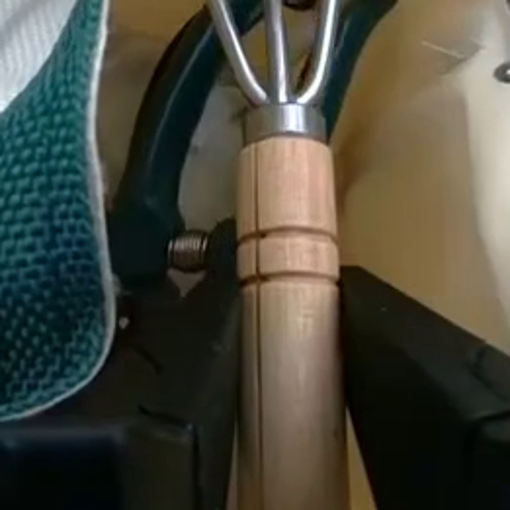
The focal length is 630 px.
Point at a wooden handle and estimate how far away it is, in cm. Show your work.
Pixel: (294, 483)
Opposite edges: (244, 334), (339, 333)
Size in the image = sqrt((339 - 244)**2 + (334 - 333)**2) = 95 px
True size ~ 1.3 cm
Distance = focal length * true size / size in the image = 630 * 1.3 / 95 = 8.6 cm
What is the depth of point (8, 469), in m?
0.035
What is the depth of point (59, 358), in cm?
7.1
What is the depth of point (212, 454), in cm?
7.0
